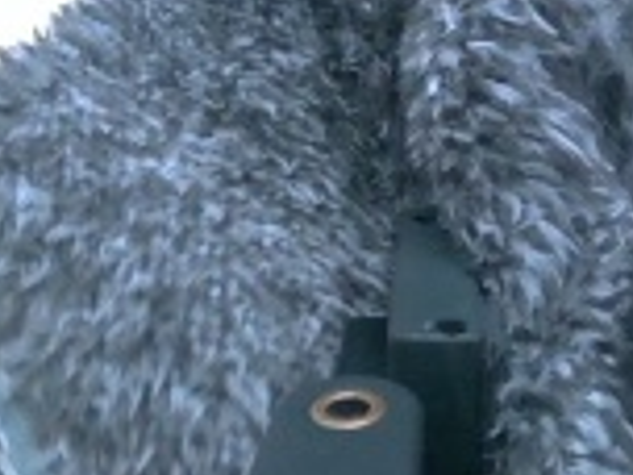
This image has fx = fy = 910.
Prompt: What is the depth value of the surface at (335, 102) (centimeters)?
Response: That's 13.7 cm.

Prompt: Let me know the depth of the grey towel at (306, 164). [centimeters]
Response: It's about 13.4 cm away.

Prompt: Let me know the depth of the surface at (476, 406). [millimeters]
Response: 83 mm, roughly.

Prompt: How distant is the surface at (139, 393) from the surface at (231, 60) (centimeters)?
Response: About 5.6 cm, straight-line.

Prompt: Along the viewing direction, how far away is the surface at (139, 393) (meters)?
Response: That's 0.115 m.

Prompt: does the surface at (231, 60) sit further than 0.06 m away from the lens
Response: Yes

